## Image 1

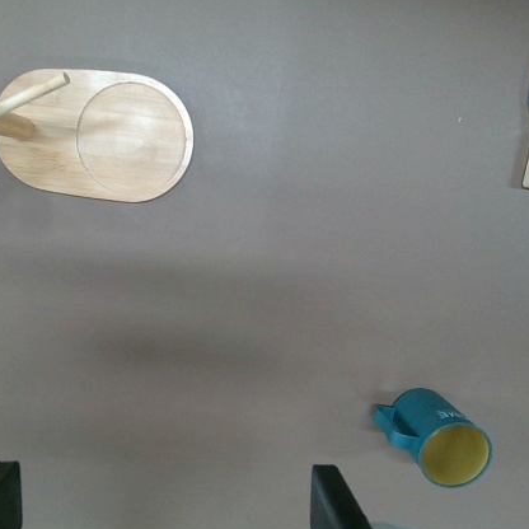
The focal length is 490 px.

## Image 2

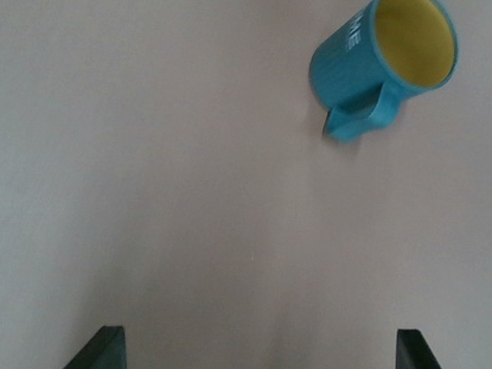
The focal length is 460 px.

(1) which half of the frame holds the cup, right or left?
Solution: Right
